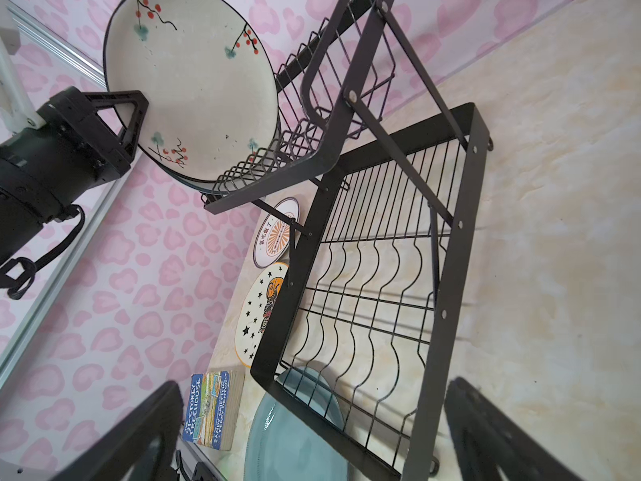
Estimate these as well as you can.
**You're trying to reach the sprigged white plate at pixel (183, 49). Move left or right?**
left

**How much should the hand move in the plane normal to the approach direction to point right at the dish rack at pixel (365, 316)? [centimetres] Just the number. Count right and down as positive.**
(8.6, 18.8)

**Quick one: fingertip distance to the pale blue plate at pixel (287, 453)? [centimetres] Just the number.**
39.4

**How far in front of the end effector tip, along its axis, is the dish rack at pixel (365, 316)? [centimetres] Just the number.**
25.2

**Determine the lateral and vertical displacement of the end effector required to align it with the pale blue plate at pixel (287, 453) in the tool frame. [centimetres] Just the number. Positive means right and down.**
(-3.2, 35.7)

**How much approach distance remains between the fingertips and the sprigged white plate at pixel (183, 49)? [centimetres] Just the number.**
31.2

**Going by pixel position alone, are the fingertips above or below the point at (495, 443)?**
above

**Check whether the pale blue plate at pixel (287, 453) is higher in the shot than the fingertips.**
no

